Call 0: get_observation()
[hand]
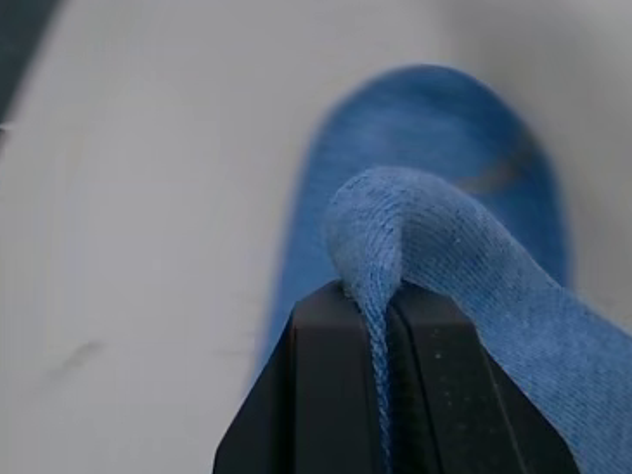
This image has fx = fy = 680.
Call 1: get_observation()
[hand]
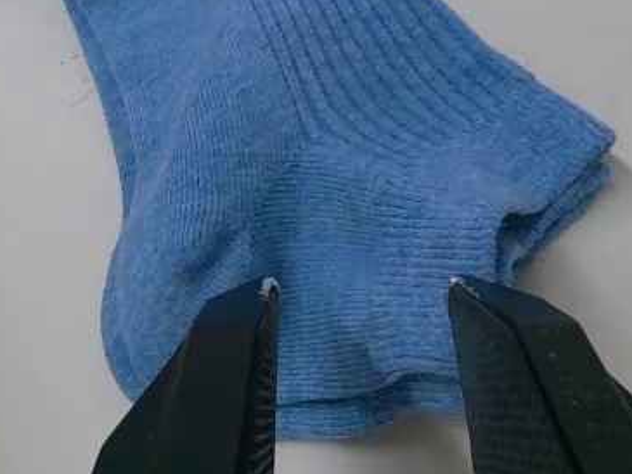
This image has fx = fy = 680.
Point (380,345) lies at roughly 11.3 cm from the camera.
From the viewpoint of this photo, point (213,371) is 7.0 cm away.
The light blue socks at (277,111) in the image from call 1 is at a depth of 14.0 cm.
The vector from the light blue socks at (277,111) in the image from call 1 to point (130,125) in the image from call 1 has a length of 4.3 cm.
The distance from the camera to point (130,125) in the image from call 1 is 16.3 cm.
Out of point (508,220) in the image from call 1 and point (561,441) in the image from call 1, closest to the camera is point (561,441) in the image from call 1.
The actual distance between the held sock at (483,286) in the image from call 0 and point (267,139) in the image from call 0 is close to 11.1 cm.
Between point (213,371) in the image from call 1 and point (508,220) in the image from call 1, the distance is 6.4 cm.
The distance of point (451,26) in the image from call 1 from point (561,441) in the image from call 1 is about 10.2 cm.
